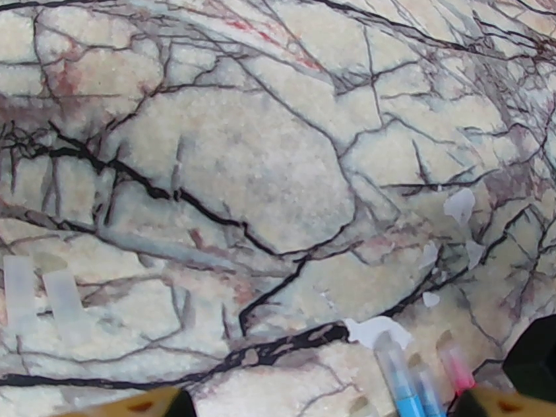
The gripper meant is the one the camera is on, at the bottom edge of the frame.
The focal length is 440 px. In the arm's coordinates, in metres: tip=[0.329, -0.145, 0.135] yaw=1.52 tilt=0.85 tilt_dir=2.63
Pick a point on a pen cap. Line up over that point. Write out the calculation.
Pen cap: pixel (387, 349)
Going straight down, the gripper lands at: (186, 348)
Gap right in the picture ≈ 0.118 m
Gap up in the picture ≈ -0.004 m
Picture right, in the arm's axes = (cos(yaw), sin(yaw)) = (cos(1.52), sin(1.52)) = (0.051, 0.999)
Picture up, in the arm's axes = (-sin(yaw), cos(yaw)) = (-0.999, 0.051)
Move = gap right × picture right + gap up × picture up = 0.118 × (0.051, 0.999) + (-0.004) × (-0.999, 0.051) = (0.010, 0.118) m
Goal = tip + move = (0.329, -0.145) + (0.010, 0.118) = (0.339, -0.027) m
Length of the move = √(0.010² + 0.118²) = 0.118 m
Lined up before the move (within 0.02 m)? 0.118 ≥ 0.02, so no
